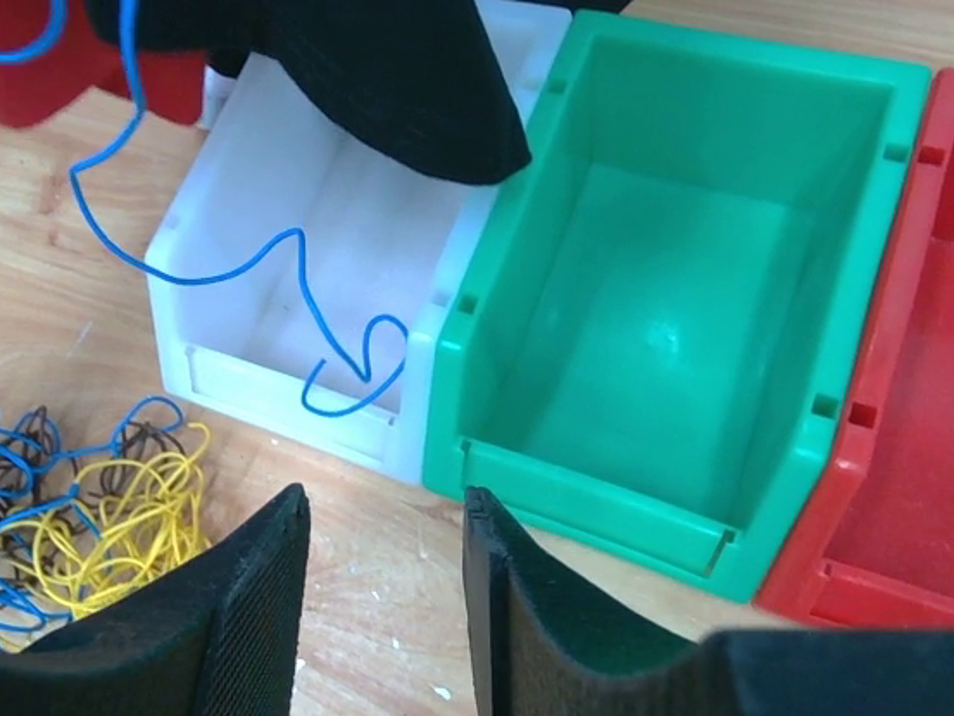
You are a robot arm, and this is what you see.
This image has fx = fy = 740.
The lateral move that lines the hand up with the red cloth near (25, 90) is 11.6 cm to the left.
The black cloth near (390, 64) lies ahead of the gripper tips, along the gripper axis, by 9.8 cm.
